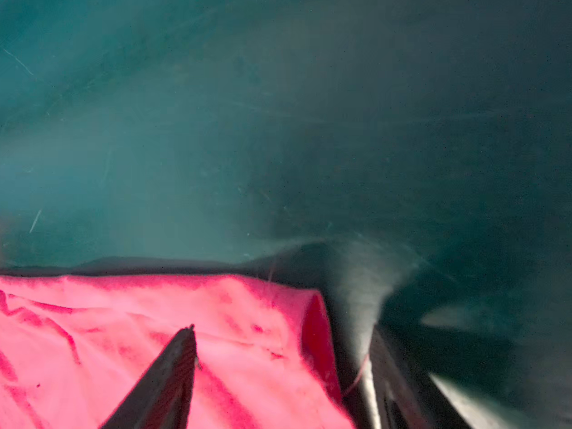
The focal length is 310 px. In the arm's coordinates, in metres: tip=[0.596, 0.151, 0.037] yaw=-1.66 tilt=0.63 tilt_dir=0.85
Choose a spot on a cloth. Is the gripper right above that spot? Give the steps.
Cloth: at (124, 342)
Spot straight below the gripper: (283, 339)
Error right in the image ≈ -0.093 m
Error up in the image ≈ -0.033 m
Image right, in the arm's axes = (cos(yaw), sin(yaw)) = (cos(-1.66), sin(-1.66)) = (-0.089, -0.996)
Image up, in the arm's axes = (-sin(yaw), cos(yaw)) = (0.996, -0.089)
Move = error right · image right + error up · image up = -0.093 · (-0.089, -0.996) + (-0.033) · (0.996, -0.089) = (-0.025, 0.096) m
New position = tip + move = (0.596, 0.151) + (-0.025, 0.096) = (0.571, 0.247) m
Length of the move = √((-0.025)² + 0.096²) = 0.099 m
Lined up (within 0.02 m)? 0.099 ≥ 0.02, so no
